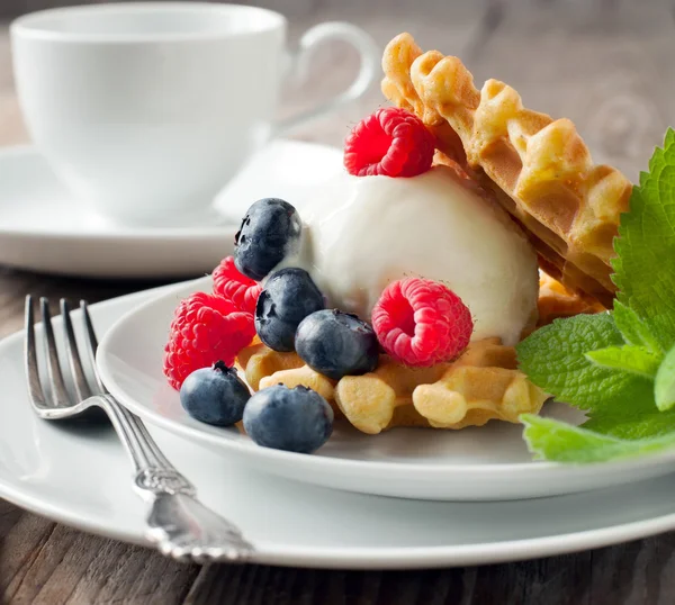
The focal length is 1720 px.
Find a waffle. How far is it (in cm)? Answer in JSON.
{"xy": [411, 388], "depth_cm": 36.7}
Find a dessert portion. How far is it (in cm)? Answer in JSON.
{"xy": [404, 270], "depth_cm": 37.9}
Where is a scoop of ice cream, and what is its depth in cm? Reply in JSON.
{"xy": [421, 245], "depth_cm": 38.0}
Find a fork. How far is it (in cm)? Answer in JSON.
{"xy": [149, 462], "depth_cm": 34.3}
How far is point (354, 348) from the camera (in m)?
0.36
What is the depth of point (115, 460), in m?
0.36
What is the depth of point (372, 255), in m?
0.38
